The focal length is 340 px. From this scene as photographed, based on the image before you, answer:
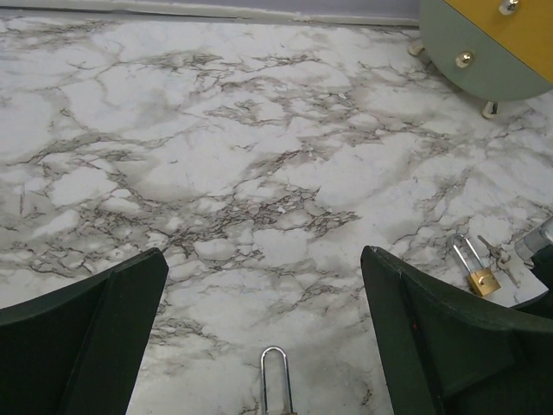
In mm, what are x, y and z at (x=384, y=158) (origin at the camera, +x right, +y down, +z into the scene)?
(133, -68, 432)

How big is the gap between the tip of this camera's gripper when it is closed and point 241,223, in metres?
0.204

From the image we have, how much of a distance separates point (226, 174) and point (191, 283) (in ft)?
0.410

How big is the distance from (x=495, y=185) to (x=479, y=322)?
0.466 meters

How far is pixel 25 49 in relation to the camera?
0.390 meters

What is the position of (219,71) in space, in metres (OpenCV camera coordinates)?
(-0.078, -0.183, 0.439)

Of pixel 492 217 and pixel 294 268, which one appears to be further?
pixel 492 217

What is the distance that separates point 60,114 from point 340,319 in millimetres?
363

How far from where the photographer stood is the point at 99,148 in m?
0.354

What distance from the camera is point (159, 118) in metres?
0.386

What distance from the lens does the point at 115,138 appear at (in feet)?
1.192

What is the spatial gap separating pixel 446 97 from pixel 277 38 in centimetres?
27.1

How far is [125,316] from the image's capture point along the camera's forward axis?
110 millimetres

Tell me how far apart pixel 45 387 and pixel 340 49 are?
1.782 feet

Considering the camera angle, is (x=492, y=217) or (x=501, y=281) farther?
(x=492, y=217)

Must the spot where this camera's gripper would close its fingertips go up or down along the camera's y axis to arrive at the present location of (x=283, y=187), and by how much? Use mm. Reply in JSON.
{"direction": "up", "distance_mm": 46}

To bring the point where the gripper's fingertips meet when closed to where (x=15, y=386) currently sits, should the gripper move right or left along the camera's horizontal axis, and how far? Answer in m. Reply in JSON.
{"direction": "left", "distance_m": 0.044}

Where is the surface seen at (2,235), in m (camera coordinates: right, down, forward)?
(-0.245, 0.021, 0.296)

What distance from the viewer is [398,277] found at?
0.107 m

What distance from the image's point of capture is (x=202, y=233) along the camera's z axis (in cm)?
33.7

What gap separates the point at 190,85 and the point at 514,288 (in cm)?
45.5

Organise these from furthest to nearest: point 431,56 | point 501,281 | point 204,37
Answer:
point 431,56 → point 204,37 → point 501,281

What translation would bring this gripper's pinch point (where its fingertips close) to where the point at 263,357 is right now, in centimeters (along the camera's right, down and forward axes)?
(-0.7, 10.9, 14.7)

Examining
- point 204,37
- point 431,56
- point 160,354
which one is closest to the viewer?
point 160,354

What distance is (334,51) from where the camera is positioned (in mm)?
507

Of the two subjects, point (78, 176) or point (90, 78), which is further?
point (90, 78)

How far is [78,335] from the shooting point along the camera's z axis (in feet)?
0.275
